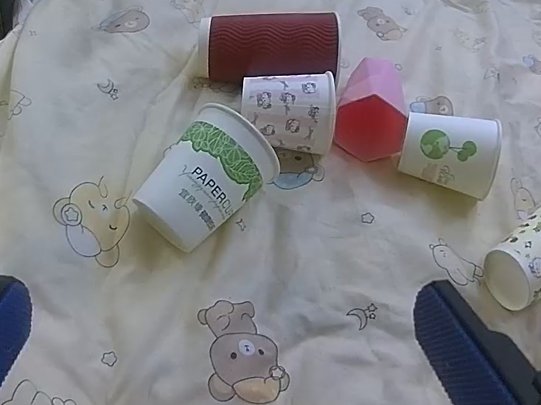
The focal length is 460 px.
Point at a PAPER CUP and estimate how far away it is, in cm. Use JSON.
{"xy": [220, 163], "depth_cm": 28.5}
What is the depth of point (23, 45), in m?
0.377
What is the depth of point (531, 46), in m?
0.569
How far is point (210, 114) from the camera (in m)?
0.302
